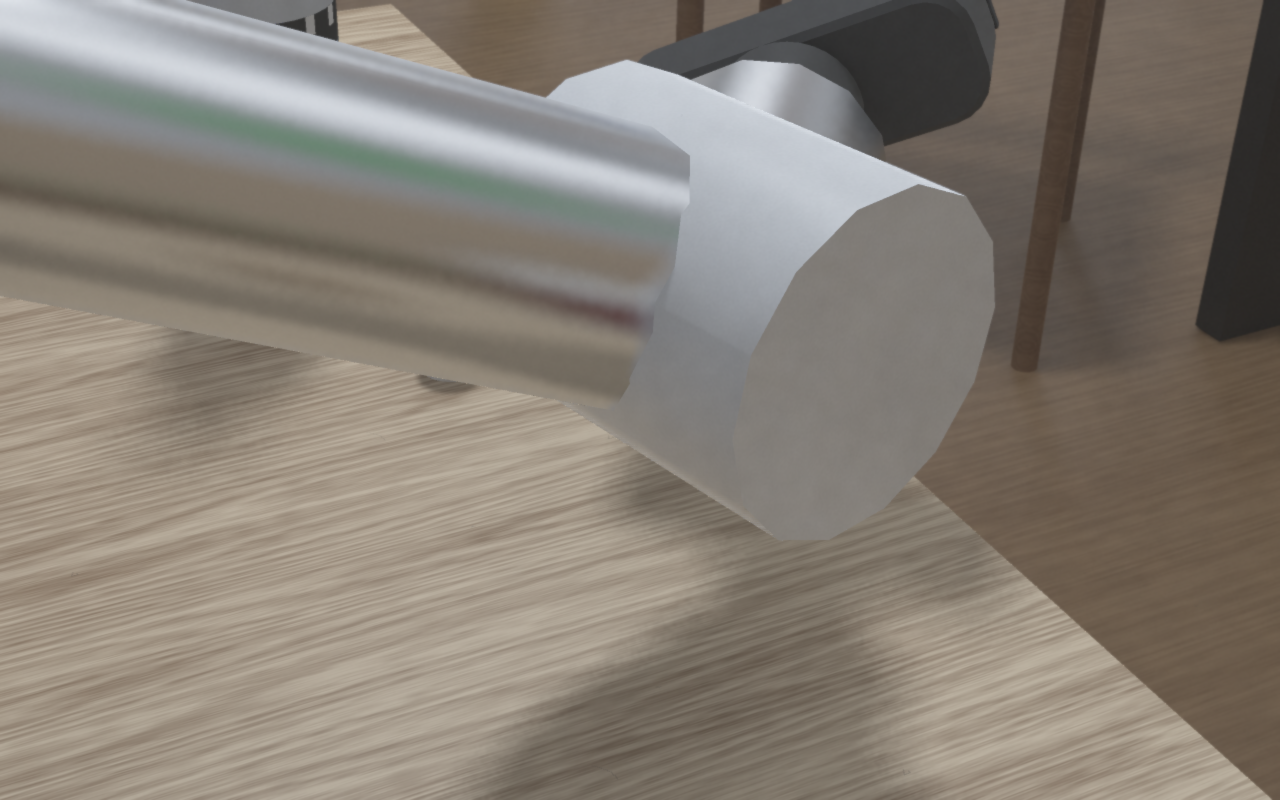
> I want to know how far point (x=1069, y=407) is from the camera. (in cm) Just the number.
181.7
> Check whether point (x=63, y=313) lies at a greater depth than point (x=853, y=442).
Yes
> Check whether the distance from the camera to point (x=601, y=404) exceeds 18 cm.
Yes
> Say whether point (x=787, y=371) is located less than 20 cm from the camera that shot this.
No
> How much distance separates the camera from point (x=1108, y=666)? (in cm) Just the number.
50.9
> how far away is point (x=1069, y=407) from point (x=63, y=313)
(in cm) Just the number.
132.0
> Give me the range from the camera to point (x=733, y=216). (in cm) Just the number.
39.6
